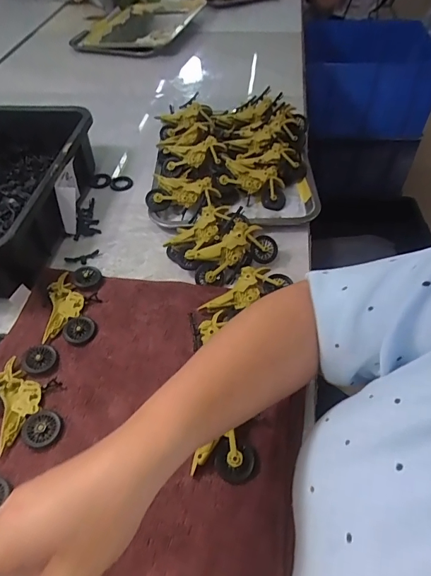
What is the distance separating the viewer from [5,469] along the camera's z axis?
0.388 m

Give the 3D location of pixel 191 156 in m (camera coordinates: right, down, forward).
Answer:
(-0.040, -0.223, 0.684)

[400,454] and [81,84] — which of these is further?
[81,84]

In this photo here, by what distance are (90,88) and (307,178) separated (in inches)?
27.45

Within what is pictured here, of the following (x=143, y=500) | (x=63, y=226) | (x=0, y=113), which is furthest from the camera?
(x=0, y=113)

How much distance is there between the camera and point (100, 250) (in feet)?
1.958

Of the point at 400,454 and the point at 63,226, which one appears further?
the point at 63,226

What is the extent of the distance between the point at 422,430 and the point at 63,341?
392mm

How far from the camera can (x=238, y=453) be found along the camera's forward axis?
37.9cm

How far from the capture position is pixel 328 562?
250 millimetres

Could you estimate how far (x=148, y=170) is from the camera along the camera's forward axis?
764mm

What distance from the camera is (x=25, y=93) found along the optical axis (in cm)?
112.7

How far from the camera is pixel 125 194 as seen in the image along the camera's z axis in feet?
2.315

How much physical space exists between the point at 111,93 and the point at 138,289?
714 millimetres

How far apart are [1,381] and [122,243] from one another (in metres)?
0.254

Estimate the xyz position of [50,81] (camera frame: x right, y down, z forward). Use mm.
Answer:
(-443, -553, 1085)

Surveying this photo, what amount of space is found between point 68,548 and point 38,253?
17.08 inches

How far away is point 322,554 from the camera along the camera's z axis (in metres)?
0.257

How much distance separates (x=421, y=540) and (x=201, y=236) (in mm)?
425

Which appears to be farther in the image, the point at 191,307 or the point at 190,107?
the point at 190,107

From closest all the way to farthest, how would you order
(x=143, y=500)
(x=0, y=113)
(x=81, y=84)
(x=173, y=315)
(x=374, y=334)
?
(x=143, y=500), (x=374, y=334), (x=173, y=315), (x=0, y=113), (x=81, y=84)

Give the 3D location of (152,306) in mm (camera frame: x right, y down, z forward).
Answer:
(-80, 24, 518)

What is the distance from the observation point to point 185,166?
688mm
